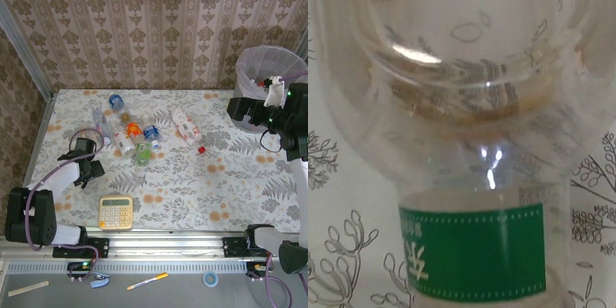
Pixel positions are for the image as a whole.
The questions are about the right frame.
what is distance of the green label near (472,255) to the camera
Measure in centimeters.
7.1cm
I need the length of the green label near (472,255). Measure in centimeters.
2.9cm
